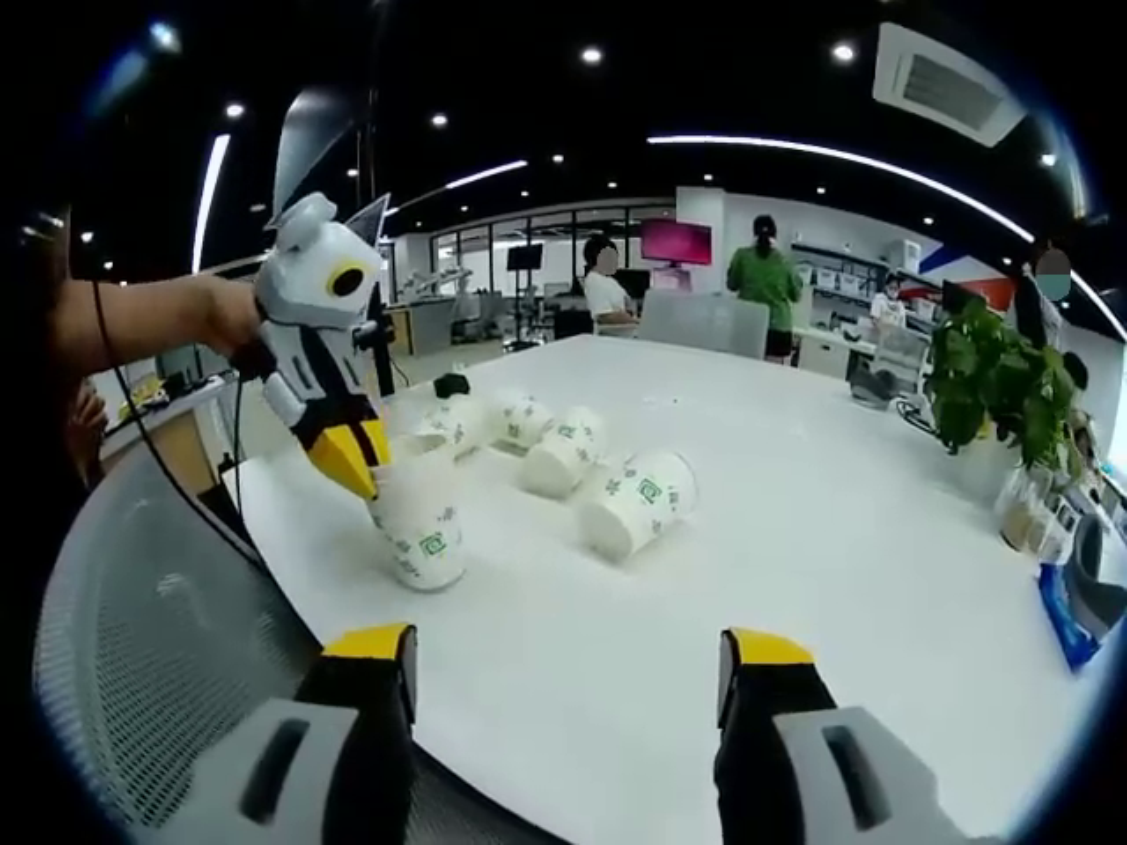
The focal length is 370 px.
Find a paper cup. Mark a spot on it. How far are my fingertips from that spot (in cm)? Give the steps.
Where the fingertips would meet: pixel (594, 607), depth ~ 12.8 cm
Paper cup: pixel (553, 467), depth ~ 33.9 cm
Forward = object depth - fingertip depth = 33.9 - 12.8 = 21.1 cm
Right of the fingertips ~ -2.0 cm
Down from the fingertips ~ -4.4 cm
Straight-line distance = sqrt(forward**2 + right**2 + down**2) = sqrt(21.1**2 + (-2.0)**2 + (-4.4)**2) = 21.6 cm
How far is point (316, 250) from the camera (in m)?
0.162
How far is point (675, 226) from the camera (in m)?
2.505
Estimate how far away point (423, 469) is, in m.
0.206
